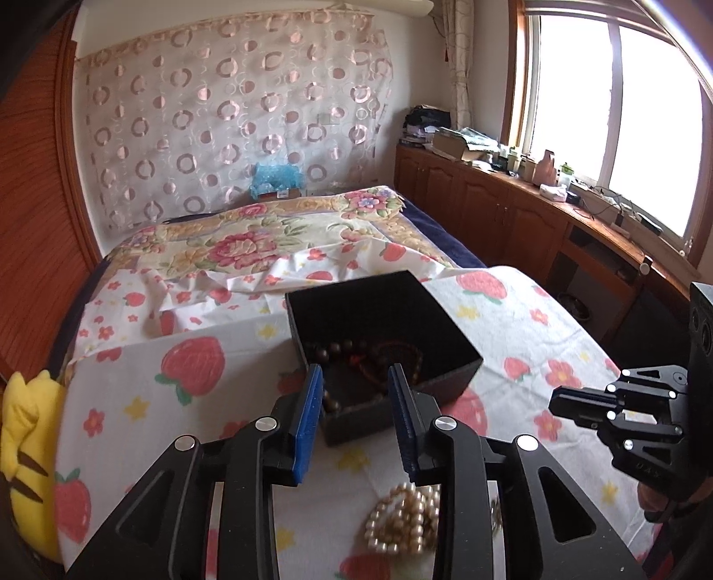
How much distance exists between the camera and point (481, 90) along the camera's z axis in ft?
4.628

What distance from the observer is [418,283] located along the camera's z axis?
26.1 centimetres

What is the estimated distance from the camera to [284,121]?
156.1 centimetres

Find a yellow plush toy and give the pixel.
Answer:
(27, 451)

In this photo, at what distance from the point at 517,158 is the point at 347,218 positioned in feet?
3.958

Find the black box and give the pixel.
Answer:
[383, 330]

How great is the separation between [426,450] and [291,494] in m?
0.147

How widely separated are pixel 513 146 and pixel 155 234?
7.274ft

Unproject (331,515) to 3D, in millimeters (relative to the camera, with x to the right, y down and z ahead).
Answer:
(-17, 148, 150)

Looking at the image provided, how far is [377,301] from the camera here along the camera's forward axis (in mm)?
276

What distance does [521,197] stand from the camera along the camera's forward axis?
113.8cm

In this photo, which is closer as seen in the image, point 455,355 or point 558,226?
point 455,355

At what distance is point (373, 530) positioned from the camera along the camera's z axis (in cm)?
13.7

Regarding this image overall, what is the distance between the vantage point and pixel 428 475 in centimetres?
6.2

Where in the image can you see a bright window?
(624, 112)

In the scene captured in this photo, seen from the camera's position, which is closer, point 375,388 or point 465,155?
point 375,388

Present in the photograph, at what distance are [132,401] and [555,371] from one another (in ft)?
1.497

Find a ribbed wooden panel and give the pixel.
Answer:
(40,250)

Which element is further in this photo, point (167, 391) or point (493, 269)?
point (493, 269)

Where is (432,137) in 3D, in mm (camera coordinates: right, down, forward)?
(534, -1154, 1607)

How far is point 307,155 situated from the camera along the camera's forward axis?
1779mm
